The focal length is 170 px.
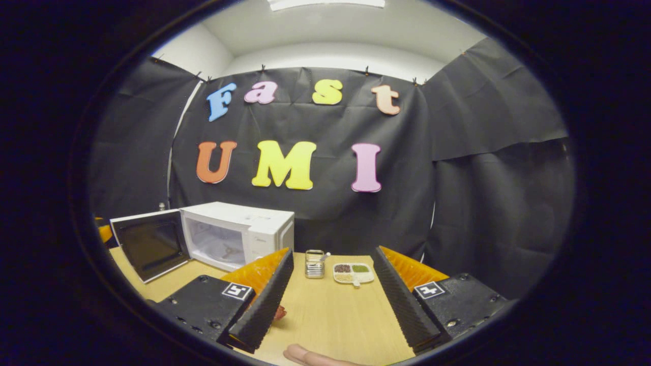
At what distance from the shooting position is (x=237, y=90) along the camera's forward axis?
32.66 inches

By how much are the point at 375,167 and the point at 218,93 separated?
125.3 centimetres

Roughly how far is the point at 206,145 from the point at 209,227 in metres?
0.595

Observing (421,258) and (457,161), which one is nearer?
(457,161)

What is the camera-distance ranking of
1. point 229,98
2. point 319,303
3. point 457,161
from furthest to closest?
point 229,98 → point 457,161 → point 319,303

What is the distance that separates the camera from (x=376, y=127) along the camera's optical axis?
2.994ft

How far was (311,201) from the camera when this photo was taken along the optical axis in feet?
2.903

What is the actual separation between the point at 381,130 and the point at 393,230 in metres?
0.680

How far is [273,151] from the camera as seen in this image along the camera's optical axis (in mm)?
880

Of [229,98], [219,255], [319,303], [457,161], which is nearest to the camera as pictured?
[319,303]

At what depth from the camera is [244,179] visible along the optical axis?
2.826ft

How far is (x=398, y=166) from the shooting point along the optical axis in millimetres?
906

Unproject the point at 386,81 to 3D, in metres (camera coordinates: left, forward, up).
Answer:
(-0.448, 0.940, 0.906)

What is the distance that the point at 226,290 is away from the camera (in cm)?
6.1

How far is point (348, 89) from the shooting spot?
36.48 inches

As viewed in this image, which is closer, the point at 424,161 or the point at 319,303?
the point at 319,303

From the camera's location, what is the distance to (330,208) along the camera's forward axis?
87.9 centimetres

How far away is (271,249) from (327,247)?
1.745 ft

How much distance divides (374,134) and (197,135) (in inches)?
45.73

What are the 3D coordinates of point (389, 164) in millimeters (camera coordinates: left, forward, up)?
(-358, 899, 142)

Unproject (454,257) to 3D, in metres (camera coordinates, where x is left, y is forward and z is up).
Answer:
(-0.646, 0.561, -0.413)

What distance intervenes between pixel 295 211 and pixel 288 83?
37.73 inches
